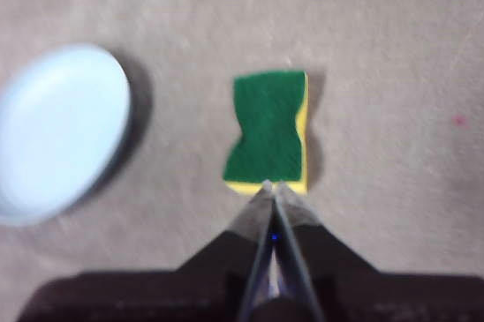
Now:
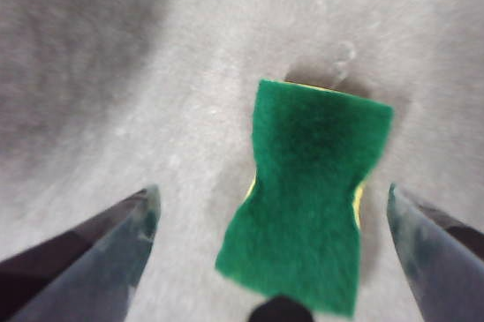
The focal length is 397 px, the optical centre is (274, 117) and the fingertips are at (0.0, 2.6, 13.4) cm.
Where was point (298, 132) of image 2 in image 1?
[256, 97]
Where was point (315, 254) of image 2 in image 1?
[275, 153]
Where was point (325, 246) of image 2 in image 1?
[280, 148]
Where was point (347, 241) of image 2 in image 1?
[292, 142]
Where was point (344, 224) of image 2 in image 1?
[289, 134]
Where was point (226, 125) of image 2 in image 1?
[225, 121]
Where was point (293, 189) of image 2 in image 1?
[259, 126]
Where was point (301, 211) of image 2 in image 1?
[264, 135]
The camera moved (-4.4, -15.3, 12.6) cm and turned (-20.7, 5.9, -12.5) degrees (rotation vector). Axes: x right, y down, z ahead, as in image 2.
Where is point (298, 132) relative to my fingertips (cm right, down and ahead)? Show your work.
In image 1: (256, 97)
Lens distortion: small
Without the rotation = (256, 97) rotated by (20.7, -5.9, 12.5) degrees = (233, -65)
Parallax in y = -65 - 132 = -197 px
Pixels from centre = -65 - 117 = -182 px
Depth = (focal length × move down - pixels from centre × move ahead) / parallax = (397 × (-15.3) - (-182) × 12.6) / (-197) = (-6074.1 - (-2293.2)) / (-197) = -3780.9 / (-197) = 19.2 cm
Right of the camera = (x - centre x) × depth / focal length = (298 - 274) × 19.2 / 397 = 1.2 cm
Down from the camera = (y - centre y) × depth / focal length = (132 - 117) × 19.2 / 397 = 0.7 cm
From the fingertips = (right, down, depth) - fingertips = (1.2, 0.7, 19.2) - (0.0, 2.6, 13.4) = (1.2, -1.9, 5.8) cm
Would closing now pinch that exact spot? no
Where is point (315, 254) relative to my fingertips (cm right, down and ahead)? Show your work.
In image 1: (275, 153)
Lens distortion: small
Without the rotation = (275, 153) rotated by (20.7, -5.9, 12.5) degrees = (241, 2)
Parallax in y = 2 - 254 = -252 px
Pixels from centre = 2 - 117 = -115 px
Depth = (focal length × move down - pixels from centre × move ahead) / parallax = (397 × (-15.3) - (-115) × 12.6) / (-252) = (-6074.1 - (-1449)) / (-252) = -4625.1 / (-252) = 18.4 cm
Right of the camera = (x - centre x) × depth / focal length = (315 - 274) × 18.4 / 397 = 1.9 cm
Down from the camera = (y - centre y) × depth / focal length = (254 - 117) × 18.4 / 397 = 6.3 cm
From the fingertips = (right, down, depth) - fingertips = (1.9, 6.3, 18.4) - (0.0, 2.6, 13.4) = (1.9, 3.7, 5.0) cm
Would closing now pinch that exact spot? no
